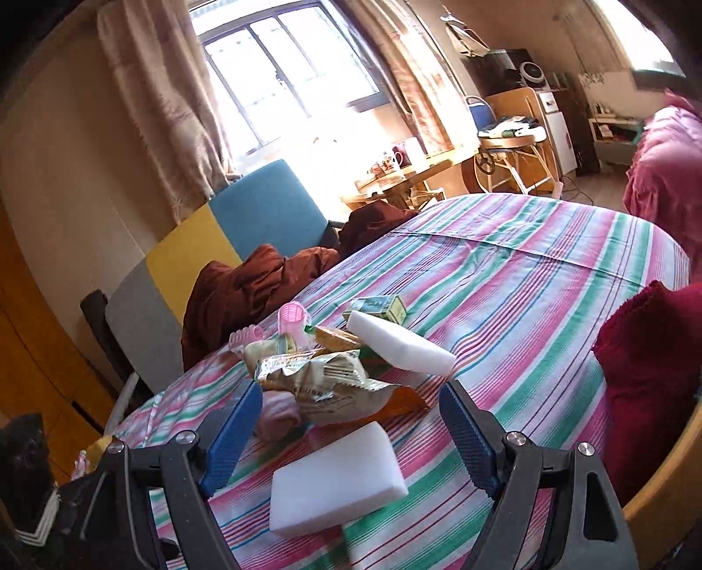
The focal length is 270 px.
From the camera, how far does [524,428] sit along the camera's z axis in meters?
0.141

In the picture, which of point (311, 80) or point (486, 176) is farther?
point (486, 176)

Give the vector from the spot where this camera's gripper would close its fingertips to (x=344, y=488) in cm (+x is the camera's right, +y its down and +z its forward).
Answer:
(-0.5, 7.4, 0.9)

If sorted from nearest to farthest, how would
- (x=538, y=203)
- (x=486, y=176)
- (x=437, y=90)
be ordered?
(x=538, y=203) < (x=437, y=90) < (x=486, y=176)

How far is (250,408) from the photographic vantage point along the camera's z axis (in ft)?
0.331

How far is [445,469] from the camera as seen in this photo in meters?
0.148

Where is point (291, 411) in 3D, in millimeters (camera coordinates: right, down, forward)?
(-56, 98, 238)

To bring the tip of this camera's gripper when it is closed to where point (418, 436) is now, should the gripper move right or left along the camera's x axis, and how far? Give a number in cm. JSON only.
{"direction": "right", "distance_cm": 4.9}

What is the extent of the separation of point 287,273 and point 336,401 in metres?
0.405

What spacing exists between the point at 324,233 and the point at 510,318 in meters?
0.919

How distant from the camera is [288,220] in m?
1.011

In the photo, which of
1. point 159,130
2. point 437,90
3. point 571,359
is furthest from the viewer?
point 437,90

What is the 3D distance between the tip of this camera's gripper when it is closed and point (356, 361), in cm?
5.4

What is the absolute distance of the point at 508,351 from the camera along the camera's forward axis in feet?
0.656

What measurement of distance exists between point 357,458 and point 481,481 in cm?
10.6

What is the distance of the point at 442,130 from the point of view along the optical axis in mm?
1242

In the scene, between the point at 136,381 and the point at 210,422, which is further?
the point at 136,381

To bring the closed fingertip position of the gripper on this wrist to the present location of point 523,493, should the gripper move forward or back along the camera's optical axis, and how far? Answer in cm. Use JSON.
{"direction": "back", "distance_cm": 8.4}

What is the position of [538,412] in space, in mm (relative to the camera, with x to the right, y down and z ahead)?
(130, 72, 143)

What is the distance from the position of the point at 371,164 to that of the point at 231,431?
141.2 cm

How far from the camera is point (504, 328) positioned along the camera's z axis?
22.1 centimetres

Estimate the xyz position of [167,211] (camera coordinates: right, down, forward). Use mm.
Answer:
(-894, -473, 1038)

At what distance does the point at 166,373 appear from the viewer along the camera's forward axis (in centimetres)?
97.8

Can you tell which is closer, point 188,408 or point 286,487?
point 286,487

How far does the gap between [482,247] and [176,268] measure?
42.37 inches

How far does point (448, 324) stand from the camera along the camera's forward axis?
26.4 cm

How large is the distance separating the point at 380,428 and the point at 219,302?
0.411 meters
